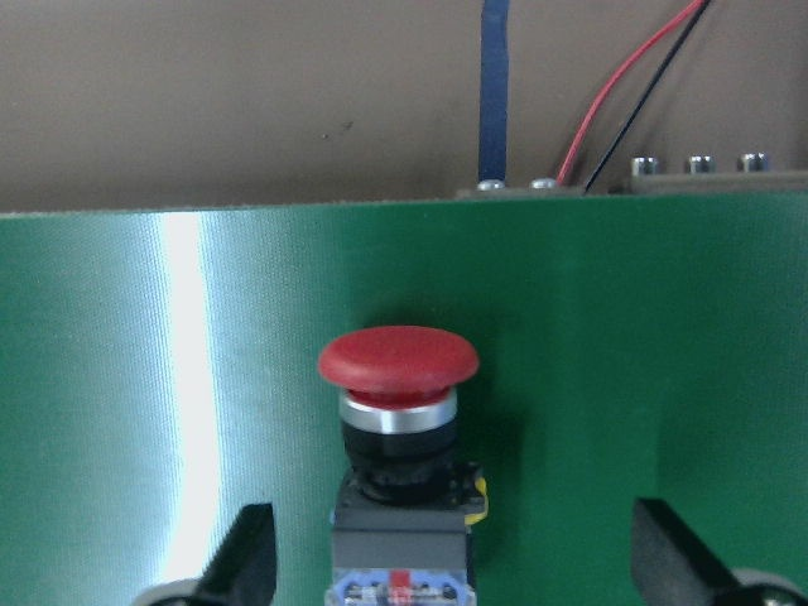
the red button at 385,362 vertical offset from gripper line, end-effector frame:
up by 5 cm
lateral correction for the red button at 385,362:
left
